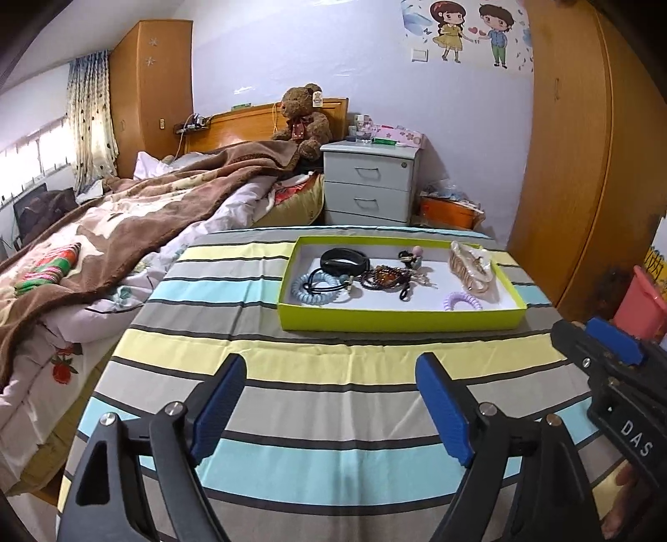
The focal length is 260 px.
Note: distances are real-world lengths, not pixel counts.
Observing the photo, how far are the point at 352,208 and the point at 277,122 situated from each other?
868mm

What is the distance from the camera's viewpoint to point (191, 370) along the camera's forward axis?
8.18 inches

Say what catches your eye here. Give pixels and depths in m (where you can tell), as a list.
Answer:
- black band (344, 259)
- light blue coil hair tie (302, 294)
- table (292, 400): 0.192 m
- purple coil hair tie (464, 298)
- bed (104, 234)
- lime-green tray (400, 321): 0.237 m

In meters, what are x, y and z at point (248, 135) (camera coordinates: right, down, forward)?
(-0.562, -1.043, 1.485)

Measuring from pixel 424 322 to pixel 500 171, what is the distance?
4.480 feet

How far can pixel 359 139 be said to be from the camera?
1.085 m

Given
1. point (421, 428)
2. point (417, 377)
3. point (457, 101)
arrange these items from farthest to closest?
point (457, 101)
point (421, 428)
point (417, 377)

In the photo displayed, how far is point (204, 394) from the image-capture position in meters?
0.077

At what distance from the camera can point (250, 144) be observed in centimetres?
105.0

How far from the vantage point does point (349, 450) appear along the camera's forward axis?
15.7cm

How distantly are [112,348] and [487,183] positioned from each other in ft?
5.578

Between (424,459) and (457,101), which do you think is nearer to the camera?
(424,459)

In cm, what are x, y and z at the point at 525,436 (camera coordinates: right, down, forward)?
(6.3, 4.9, 5.4)

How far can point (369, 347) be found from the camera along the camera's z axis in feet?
0.777

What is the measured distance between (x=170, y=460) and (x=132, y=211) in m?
1.149

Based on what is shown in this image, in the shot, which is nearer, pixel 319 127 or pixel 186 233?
pixel 186 233

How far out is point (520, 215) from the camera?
1.040 m

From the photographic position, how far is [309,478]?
0.457ft
